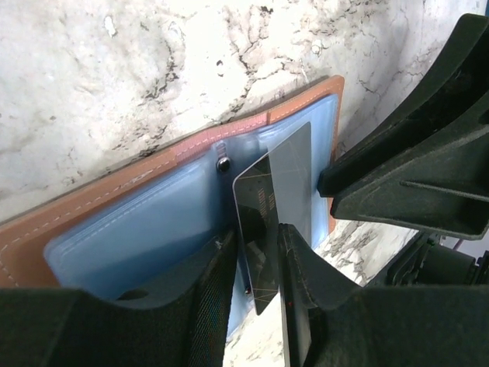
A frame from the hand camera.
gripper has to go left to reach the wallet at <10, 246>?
Yep.
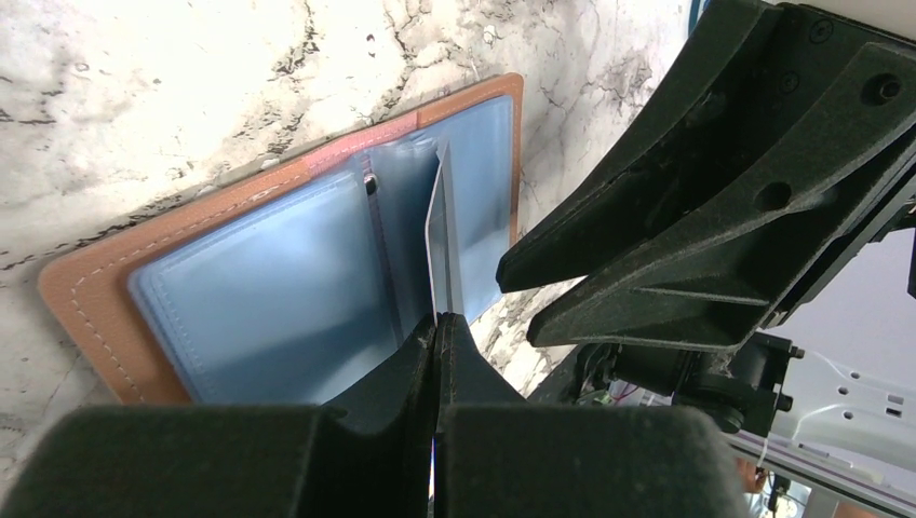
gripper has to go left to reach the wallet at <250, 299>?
Yep.
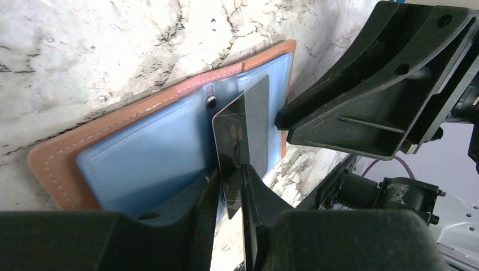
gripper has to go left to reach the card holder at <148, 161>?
Yep.
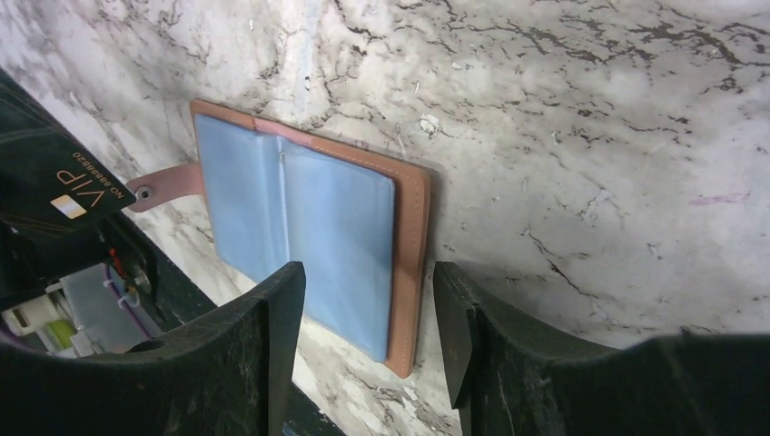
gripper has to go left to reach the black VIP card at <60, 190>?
Yep.
